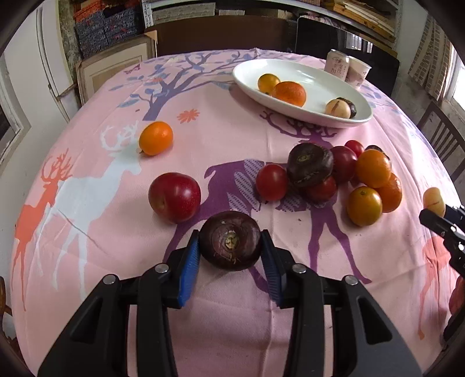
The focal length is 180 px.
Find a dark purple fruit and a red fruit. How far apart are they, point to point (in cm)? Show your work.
Dark purple fruit: at (230, 236), depth: about 10.9 cm
Red fruit: at (173, 192), depth: about 12.2 cm
Offset across the image: about 4.8 cm
Depth offset = 12.2 - 10.9 = 1.3 cm
Total distance = sqrt(offset across the image^2 + depth offset^2) = sqrt(4.8^2 + 1.3^2) = 5.0 cm
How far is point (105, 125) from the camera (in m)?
0.223
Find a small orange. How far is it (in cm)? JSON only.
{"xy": [155, 139], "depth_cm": 17.2}
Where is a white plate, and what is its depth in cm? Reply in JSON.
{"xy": [323, 87], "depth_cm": 29.8}
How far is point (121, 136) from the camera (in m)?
0.206
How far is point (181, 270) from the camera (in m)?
0.078
